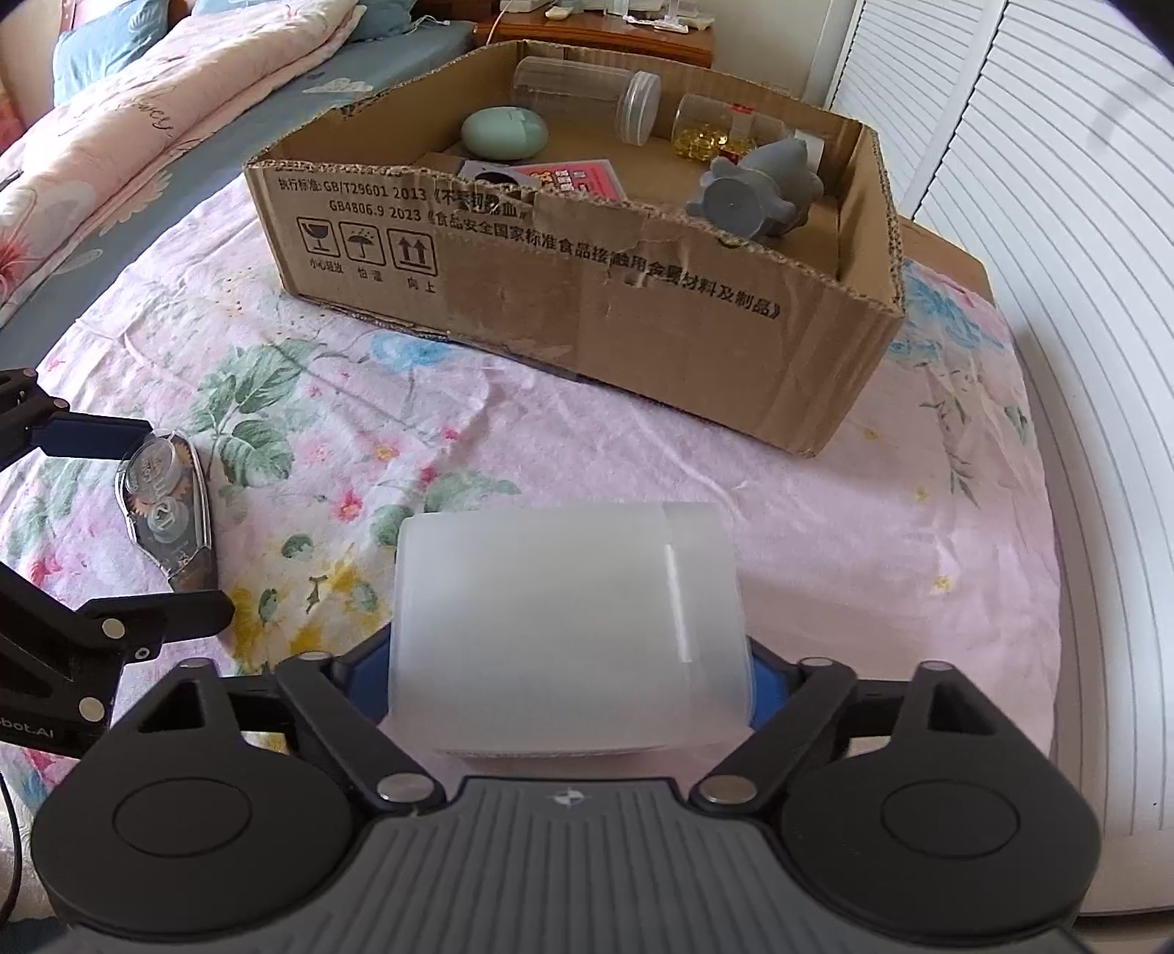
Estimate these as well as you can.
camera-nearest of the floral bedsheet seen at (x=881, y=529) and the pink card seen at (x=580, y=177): floral bedsheet
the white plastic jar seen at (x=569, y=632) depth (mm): 113
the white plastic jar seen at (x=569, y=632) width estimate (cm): 7.8
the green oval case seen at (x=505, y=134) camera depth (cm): 25.9
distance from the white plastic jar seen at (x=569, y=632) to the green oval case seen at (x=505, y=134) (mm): 280
